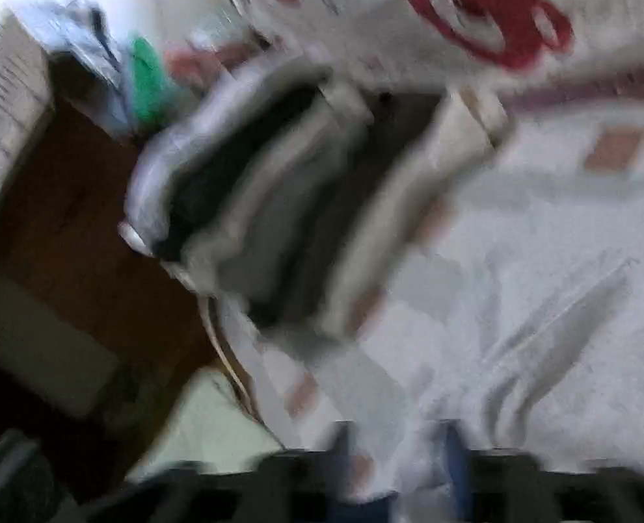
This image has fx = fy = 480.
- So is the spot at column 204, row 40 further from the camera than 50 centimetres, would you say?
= yes
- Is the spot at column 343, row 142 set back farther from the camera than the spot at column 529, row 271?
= yes
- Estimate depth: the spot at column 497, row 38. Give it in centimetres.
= 53.7
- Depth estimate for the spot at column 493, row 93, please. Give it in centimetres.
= 57.3
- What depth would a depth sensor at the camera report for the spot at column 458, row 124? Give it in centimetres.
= 56.6
